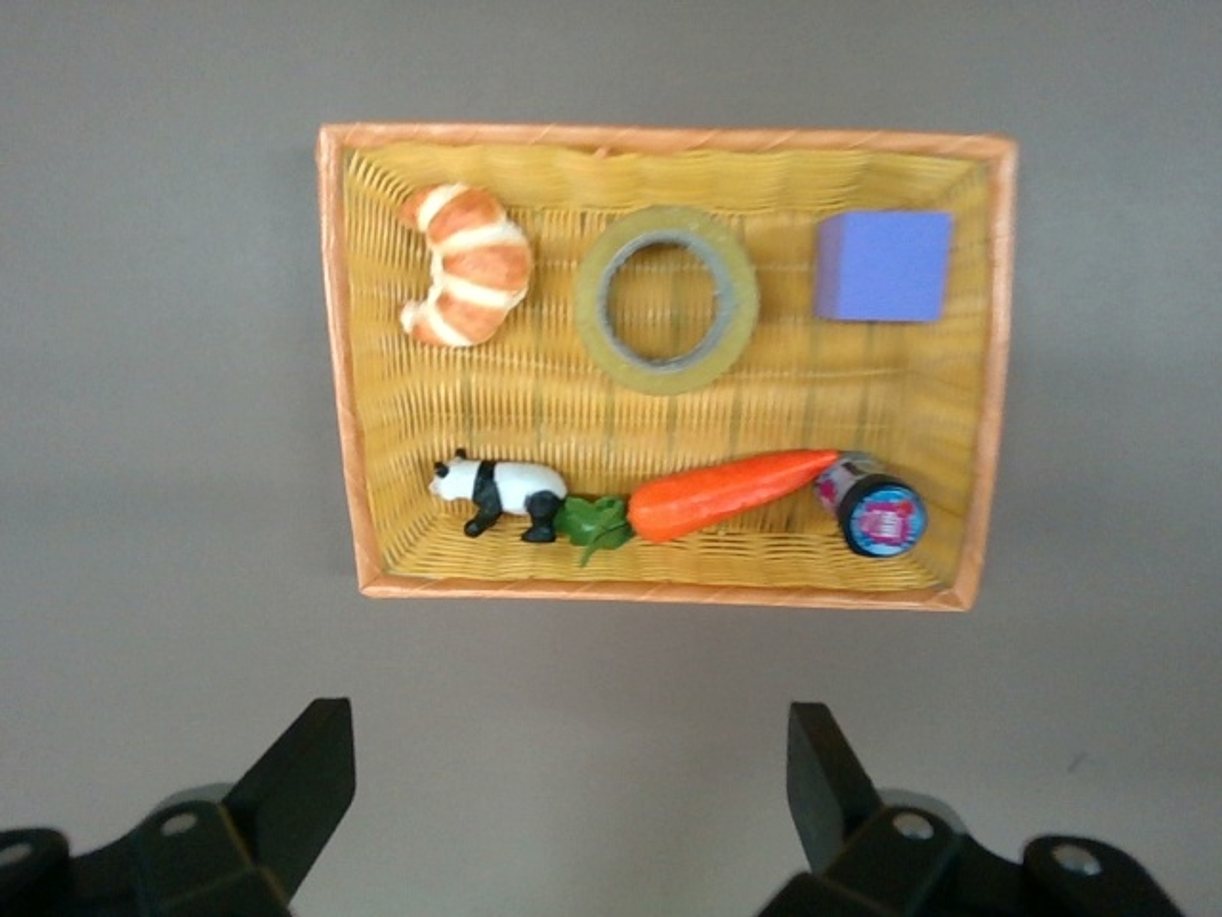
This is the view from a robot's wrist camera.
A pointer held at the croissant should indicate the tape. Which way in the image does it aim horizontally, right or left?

right

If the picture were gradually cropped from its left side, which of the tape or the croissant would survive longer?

the tape

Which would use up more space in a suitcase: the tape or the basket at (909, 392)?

the basket

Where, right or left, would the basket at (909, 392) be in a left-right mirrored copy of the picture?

left

